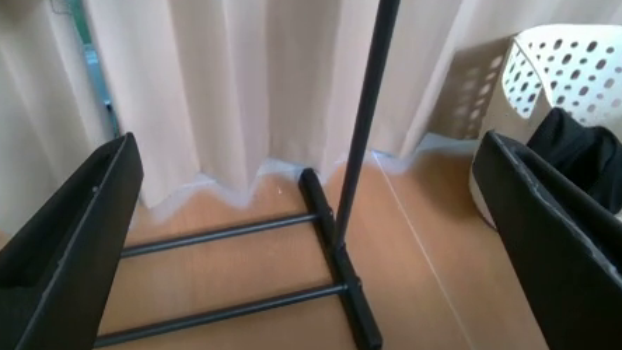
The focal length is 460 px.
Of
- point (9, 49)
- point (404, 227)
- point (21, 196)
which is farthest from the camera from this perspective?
point (404, 227)

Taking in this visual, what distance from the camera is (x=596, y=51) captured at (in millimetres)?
965

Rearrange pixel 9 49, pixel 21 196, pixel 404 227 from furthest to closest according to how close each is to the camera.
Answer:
pixel 404 227
pixel 21 196
pixel 9 49

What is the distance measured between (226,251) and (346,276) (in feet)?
0.781

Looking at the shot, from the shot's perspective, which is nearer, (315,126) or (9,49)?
(9,49)

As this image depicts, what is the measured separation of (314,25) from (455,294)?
55.2 centimetres

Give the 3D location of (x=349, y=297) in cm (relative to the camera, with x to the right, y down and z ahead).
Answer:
(6.7, 21.8, 83.4)

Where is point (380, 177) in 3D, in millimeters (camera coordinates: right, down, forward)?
(156, 3, 1063)

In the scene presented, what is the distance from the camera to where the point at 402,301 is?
2.830 feet

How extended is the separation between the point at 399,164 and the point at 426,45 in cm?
32.0

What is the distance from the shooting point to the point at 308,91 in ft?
2.792

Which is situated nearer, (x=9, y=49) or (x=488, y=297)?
(x=9, y=49)

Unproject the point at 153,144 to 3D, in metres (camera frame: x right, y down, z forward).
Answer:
(-0.285, -0.055, 0.814)

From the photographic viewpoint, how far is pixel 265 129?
3.110ft

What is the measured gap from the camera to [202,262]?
34.66 inches

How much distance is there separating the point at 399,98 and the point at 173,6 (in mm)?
484

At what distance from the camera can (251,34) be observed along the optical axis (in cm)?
73.5

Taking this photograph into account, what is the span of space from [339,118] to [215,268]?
38.1 cm

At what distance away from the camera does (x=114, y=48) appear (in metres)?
0.634

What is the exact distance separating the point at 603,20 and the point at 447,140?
1.257 ft

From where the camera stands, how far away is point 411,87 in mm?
925

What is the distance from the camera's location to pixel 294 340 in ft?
2.613

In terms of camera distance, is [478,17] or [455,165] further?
[455,165]
